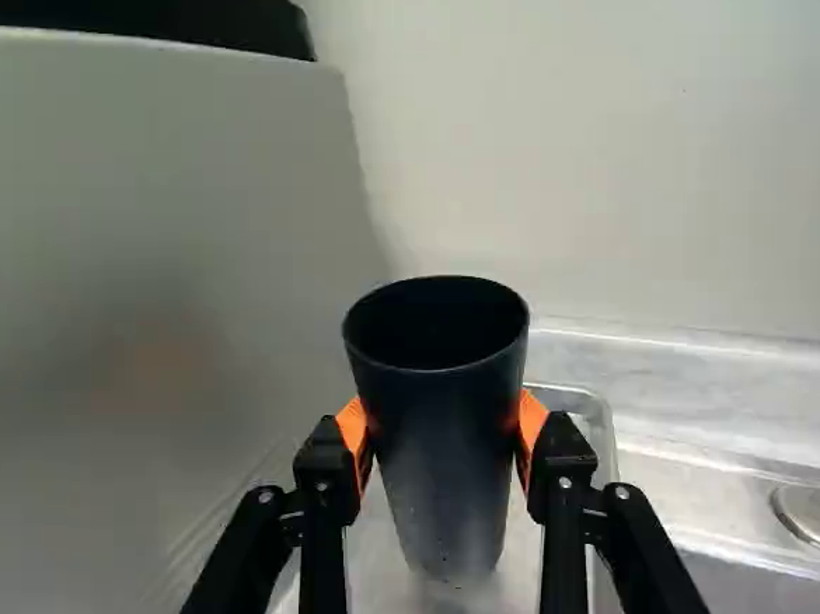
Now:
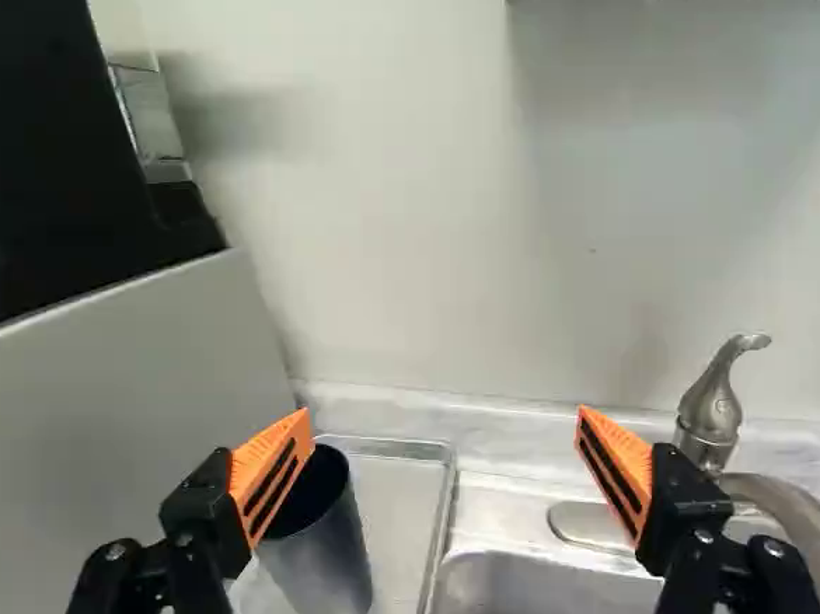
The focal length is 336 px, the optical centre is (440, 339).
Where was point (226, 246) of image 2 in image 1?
[312, 57]
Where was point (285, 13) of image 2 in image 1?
out of view
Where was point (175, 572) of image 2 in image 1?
on the gripper
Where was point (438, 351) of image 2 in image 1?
[596, 253]
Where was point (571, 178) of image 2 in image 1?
out of view
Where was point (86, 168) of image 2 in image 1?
out of view
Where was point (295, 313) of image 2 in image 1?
[390, 203]
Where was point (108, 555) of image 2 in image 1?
on the gripper
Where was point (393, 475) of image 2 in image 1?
hidden
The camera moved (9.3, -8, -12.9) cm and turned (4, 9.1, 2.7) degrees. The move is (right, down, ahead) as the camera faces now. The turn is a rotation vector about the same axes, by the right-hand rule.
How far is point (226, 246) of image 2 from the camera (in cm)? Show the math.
Match in image 1: (312, 57)
Lens distortion: small
With the camera's turn undone = (312, 57) rotated by (-4, -9.1, -2.7) degrees = (242, 83)
Shift in y = 83 - 246 = -163 px
Pixels from centre = 83 - 339 = -256 px
Depth = (focal length · move down - pixels from centre · move ahead) / shift = (336 · (-8) - (-256) · (-12.9)) / (-163) = (-2688 - 3302.4) / (-163) = -5990.4 / (-163) = 36.8 cm
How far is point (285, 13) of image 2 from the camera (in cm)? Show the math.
Match in image 1: out of view, so can't triangulate
Depth by eye ≈ 32.3 cm
